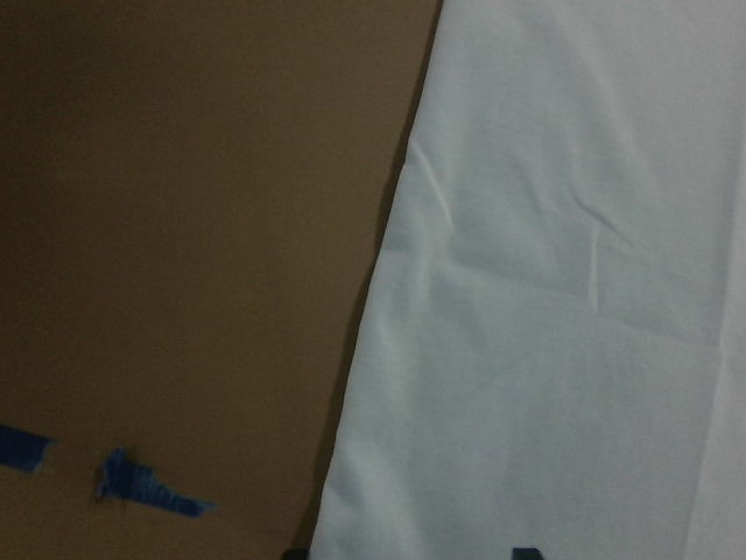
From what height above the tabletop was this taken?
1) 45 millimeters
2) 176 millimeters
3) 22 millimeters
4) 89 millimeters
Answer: 2
